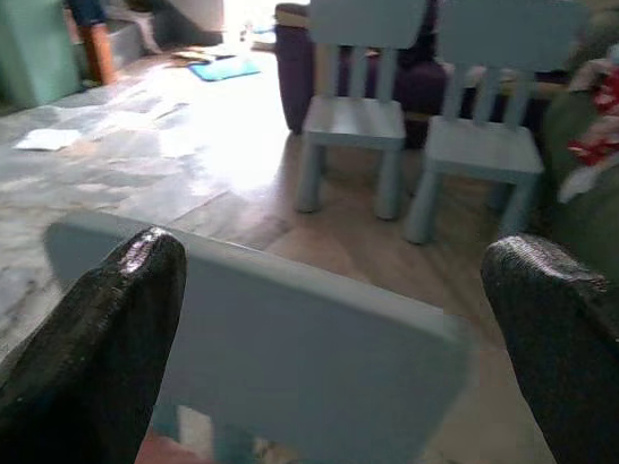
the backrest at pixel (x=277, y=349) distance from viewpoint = 37 cm
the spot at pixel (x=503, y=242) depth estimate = 10 cm
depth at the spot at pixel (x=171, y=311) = 9 cm
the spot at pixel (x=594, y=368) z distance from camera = 7 cm
